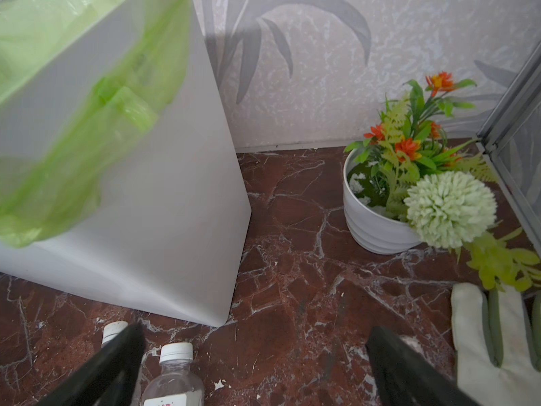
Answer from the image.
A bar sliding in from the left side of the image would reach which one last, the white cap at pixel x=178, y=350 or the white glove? the white glove
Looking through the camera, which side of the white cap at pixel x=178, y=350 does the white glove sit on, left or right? right
